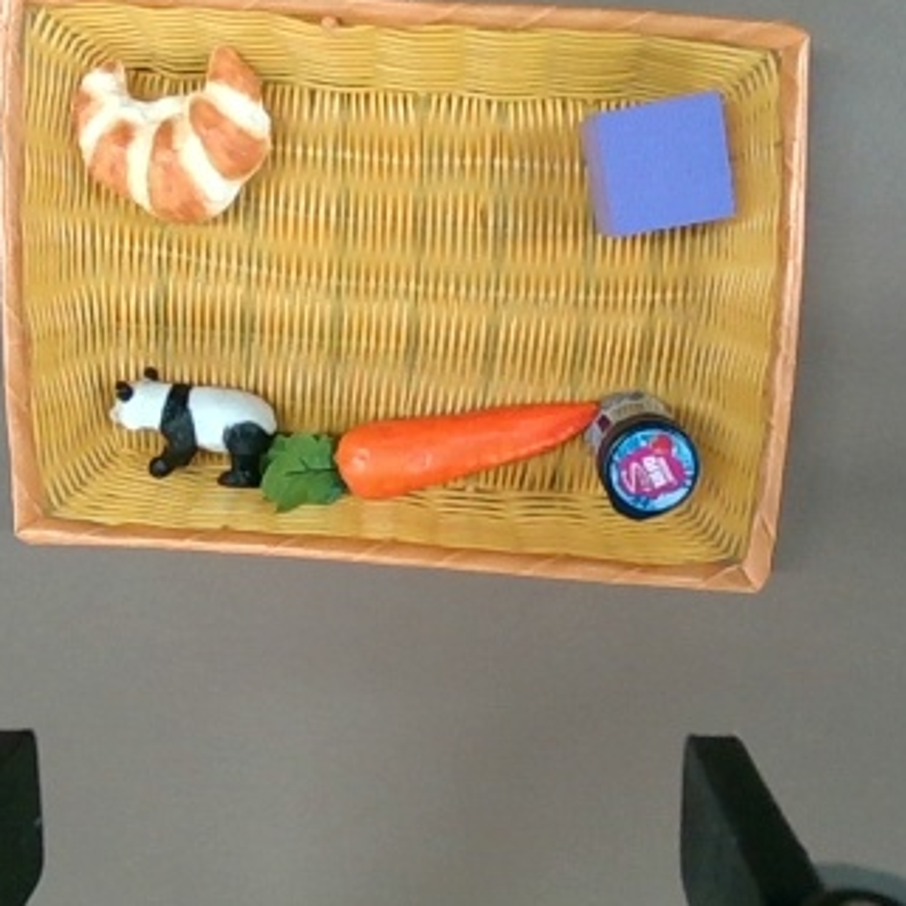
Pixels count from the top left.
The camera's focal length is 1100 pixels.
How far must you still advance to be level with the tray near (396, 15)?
380 millimeters.

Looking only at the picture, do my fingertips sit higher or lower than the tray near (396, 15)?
Lower.

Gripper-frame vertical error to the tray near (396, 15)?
Up by 208 millimeters.

